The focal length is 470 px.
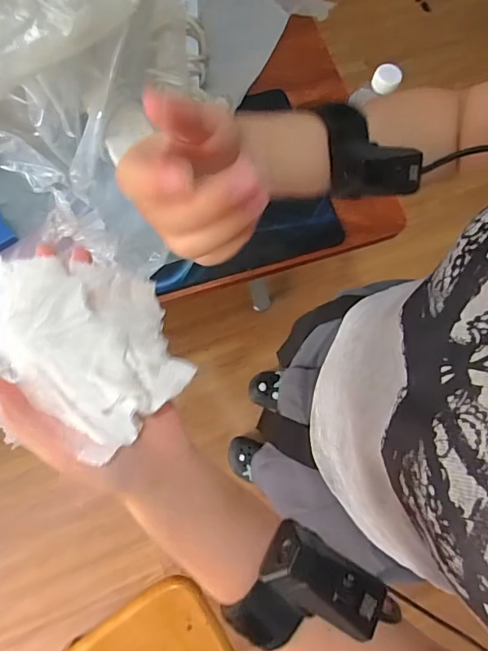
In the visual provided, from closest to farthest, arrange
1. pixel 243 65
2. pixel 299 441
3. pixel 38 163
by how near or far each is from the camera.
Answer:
1. pixel 299 441
2. pixel 38 163
3. pixel 243 65

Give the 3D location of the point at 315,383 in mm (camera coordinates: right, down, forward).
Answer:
(66, 52, 442)

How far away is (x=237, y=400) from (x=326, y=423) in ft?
3.482

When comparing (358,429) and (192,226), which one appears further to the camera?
(358,429)

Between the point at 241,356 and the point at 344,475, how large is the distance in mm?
1064

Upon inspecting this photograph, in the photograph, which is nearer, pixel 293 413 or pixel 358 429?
pixel 358 429

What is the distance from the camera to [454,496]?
230 mm

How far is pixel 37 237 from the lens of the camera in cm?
70.5

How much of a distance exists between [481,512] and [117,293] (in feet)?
0.779

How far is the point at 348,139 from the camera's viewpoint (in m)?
0.327

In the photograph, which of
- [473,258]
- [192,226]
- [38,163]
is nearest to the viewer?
[192,226]

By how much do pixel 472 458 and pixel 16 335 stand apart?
24.8cm

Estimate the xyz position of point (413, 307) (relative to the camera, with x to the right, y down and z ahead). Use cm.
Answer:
(10.8, -1.2, 30.2)

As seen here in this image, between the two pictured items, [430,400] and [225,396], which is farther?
[225,396]

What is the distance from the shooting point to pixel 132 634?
898 mm

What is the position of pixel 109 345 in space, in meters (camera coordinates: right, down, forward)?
(-0.080, 0.012, 0.282)

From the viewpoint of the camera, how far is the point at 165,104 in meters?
0.201

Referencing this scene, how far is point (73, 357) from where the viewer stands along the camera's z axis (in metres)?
0.282

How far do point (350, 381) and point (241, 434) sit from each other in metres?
1.102

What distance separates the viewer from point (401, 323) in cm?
31.1

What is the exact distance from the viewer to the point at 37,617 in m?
1.261

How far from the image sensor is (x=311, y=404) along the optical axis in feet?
1.454

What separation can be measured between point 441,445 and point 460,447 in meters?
0.013
